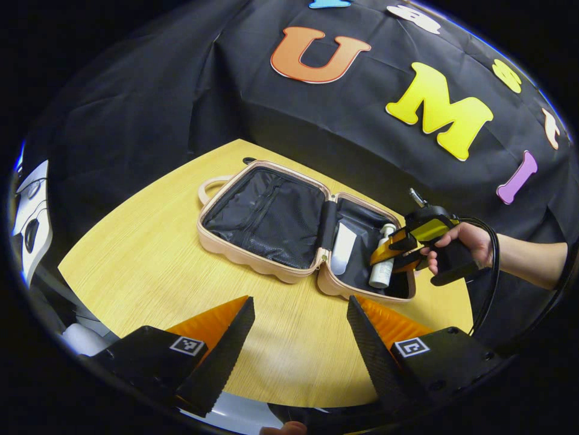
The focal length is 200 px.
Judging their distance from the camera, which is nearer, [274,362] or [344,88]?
[274,362]

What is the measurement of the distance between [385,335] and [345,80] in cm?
66.2

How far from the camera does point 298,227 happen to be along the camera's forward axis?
36.6 cm

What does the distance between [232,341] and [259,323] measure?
7.05 inches

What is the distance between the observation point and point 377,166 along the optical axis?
57.1cm

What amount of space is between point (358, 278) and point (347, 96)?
0.575m

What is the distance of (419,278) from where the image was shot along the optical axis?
0.430 metres

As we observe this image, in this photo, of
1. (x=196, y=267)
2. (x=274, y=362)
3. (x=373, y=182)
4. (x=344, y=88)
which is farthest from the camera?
(x=373, y=182)

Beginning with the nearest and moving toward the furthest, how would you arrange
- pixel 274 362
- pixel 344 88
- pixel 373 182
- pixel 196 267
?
1. pixel 274 362
2. pixel 196 267
3. pixel 344 88
4. pixel 373 182

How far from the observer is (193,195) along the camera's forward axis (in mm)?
375

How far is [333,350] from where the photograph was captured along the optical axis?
232 millimetres

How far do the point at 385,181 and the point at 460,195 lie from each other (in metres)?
0.324

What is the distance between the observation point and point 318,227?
1.235 feet

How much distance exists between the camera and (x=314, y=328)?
259 mm

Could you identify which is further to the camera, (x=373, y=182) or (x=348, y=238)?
(x=373, y=182)

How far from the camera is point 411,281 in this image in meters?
0.326

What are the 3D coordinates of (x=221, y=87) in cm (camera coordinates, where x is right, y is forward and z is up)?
(-26.1, 50.2, 52.7)

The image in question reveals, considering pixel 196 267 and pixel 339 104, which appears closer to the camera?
pixel 196 267

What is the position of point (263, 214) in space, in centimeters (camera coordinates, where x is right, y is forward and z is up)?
(-4.9, 35.3, 0.7)

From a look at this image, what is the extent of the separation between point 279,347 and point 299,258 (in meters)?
0.164

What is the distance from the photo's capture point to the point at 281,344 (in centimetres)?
22.2

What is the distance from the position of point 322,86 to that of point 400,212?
58.9 centimetres

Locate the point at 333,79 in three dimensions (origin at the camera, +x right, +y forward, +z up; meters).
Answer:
(0.122, 0.431, 0.484)
